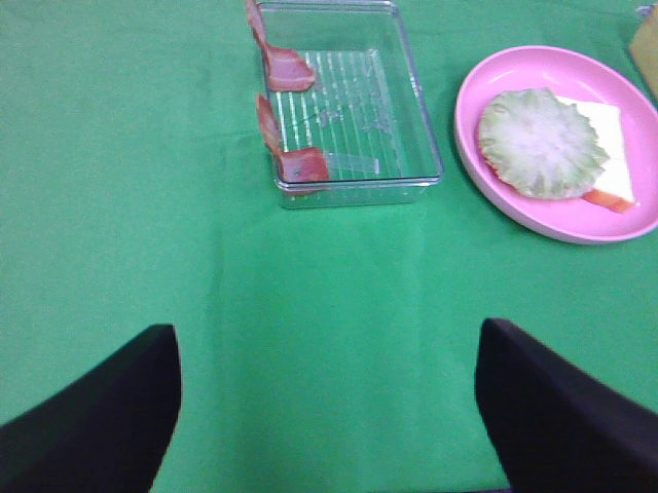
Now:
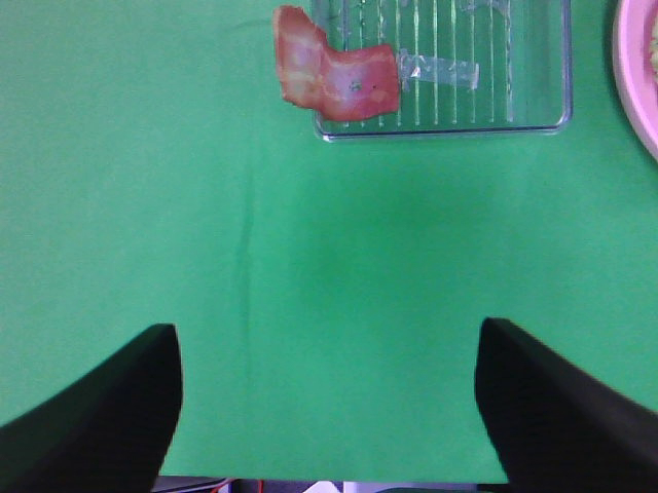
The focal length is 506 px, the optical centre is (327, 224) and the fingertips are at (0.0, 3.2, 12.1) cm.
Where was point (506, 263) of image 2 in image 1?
[419, 285]
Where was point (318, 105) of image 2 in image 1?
[279, 160]
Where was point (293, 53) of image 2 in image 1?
[267, 123]
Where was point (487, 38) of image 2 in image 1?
[380, 145]
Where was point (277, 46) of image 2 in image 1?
[258, 116]
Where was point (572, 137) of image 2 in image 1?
[447, 204]
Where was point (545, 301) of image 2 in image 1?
[453, 311]
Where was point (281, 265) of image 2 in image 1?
[247, 295]
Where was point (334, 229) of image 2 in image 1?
[288, 267]
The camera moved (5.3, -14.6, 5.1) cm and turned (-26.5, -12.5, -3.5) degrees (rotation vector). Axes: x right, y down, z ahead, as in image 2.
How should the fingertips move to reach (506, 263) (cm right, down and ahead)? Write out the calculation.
Match in image 1: (419, 285)
Lens distortion: small
With the camera's turn undone = (419, 285) rotated by (26.5, 12.5, 3.5) degrees = (553, 49)
Disparity in y = 49 - 263 = -214 px
Pixels from centre = 49 - 224 = -175 px
Depth = (focal length * move down - pixels from centre * move ahead) / disparity = (506 * (-14.6) - (-175) * 5.1) / (-214) = (-7387.6 - (-892.5)) / (-214) = -6495.1 / (-214) = 30.4 cm
Right of the camera = (x - centre x) * depth / focal length = (506 - 327) * 30.4 / 506 = 10.8 cm
Down from the camera = (y - centre y) * depth / focal length = (263 - 224) * 30.4 / 506 = 2.3 cm
From the fingertips = (right, down, depth) - fingertips = (10.8, 2.3, 30.4) - (0.0, 3.2, 12.1) = (10.8, -0.9, 18.3) cm
Is that point where the fingertips would close? no
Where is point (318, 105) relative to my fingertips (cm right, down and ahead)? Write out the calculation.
Match in image 1: (279, 160)
Lens distortion: small
With the camera's turn undone = (279, 160) rotated by (26.5, 12.5, 3.5) degrees = (407, -115)
Disparity in y = -115 - 105 = -220 px
Pixels from centre = -115 - 224 = -339 px
Depth = (focal length * move down - pixels from centre * move ahead) / disparity = (506 * (-14.6) - (-339) * 5.1) / (-220) = (-7387.6 - (-1728.9)) / (-220) = -5658.7 / (-220) = 25.7 cm
Right of the camera = (x - centre x) * depth / focal length = (318 - 327) * 25.7 / 506 = -0.5 cm
Down from the camera = (y - centre y) * depth / focal length = (105 - 224) * 25.7 / 506 = -6.0 cm
From the fingertips = (right, down, depth) - fingertips = (-0.5, -6.0, 25.7) - (0.0, 3.2, 12.1) = (-0.5, -9.2, 13.6) cm
Is that point where the fingertips would close? no
